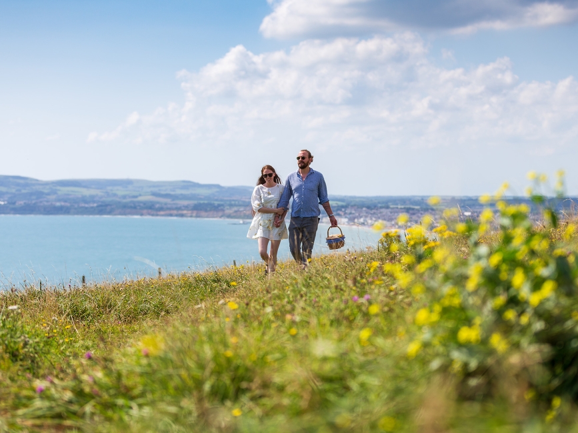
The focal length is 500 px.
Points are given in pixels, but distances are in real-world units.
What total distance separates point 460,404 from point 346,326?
1525mm

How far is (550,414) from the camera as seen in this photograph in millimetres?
2755

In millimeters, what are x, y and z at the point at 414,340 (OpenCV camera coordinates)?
(791, 781, 3155)

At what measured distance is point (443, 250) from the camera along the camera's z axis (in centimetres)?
334

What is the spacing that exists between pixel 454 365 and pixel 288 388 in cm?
104

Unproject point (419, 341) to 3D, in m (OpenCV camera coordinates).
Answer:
(0.80, 0.76, 3.05)

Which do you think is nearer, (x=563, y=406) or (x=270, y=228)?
(x=563, y=406)

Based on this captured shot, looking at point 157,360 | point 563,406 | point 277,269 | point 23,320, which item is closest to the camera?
point 563,406

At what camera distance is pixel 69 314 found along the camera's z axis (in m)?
8.20

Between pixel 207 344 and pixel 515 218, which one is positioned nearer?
pixel 515 218

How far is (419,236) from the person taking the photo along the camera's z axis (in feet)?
16.4

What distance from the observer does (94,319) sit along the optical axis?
8154 millimetres

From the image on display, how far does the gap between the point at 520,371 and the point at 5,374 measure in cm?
430

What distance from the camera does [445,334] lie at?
9.88 ft

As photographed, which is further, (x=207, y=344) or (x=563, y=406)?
(x=207, y=344)

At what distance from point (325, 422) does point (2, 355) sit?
376 centimetres

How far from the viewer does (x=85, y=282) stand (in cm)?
1071

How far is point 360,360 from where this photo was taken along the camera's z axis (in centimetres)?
333

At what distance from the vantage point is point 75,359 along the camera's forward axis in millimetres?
5423

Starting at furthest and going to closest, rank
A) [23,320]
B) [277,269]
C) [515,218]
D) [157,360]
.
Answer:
[277,269]
[23,320]
[157,360]
[515,218]

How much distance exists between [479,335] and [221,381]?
1756 mm

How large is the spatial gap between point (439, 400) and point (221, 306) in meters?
4.25

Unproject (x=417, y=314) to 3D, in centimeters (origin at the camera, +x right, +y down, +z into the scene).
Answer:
(91, 69, 355)
